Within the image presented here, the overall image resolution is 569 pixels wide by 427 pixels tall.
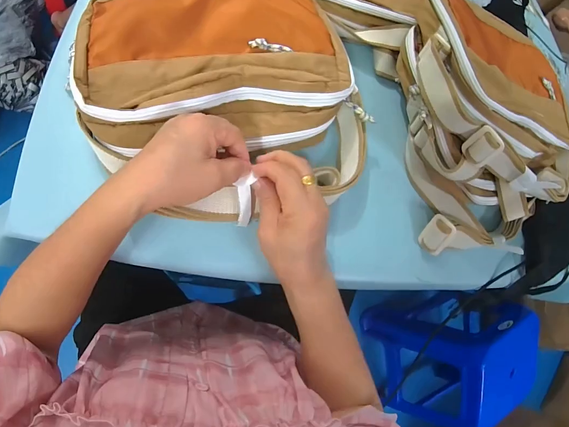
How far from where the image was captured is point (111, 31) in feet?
0.838

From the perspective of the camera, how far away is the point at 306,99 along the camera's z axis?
0.319 meters

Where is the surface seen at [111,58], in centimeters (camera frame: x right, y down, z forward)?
(-15.6, -14.6, 25.4)

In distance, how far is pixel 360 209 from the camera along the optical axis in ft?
1.231

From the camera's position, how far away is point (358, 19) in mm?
395

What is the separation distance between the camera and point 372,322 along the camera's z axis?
114.8 cm

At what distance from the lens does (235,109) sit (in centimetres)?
31.6

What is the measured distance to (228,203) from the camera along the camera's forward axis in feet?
1.039

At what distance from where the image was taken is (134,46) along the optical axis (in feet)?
0.876

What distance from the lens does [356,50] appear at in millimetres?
409

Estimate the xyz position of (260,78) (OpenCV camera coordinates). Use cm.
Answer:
(-2.0, -12.8, 30.0)

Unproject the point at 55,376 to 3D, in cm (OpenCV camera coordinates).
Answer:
(-18.6, 14.9, 21.1)

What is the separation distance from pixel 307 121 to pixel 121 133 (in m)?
0.180

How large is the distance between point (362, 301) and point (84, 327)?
1.004 m
